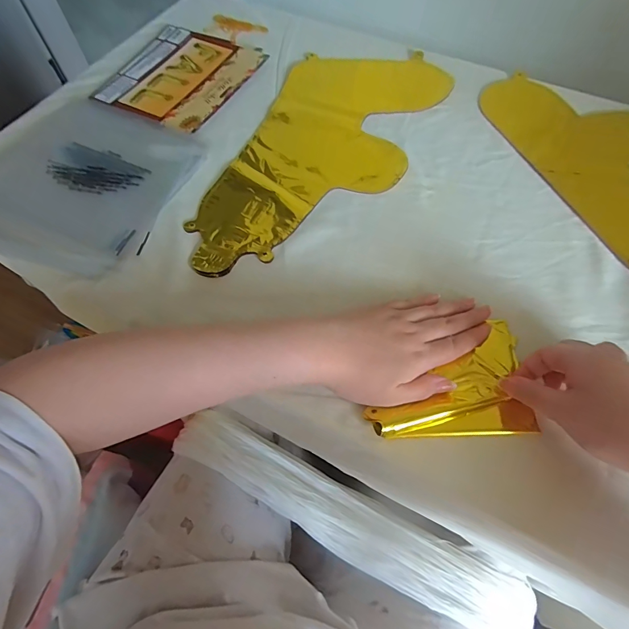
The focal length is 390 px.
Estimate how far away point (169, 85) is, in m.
0.541
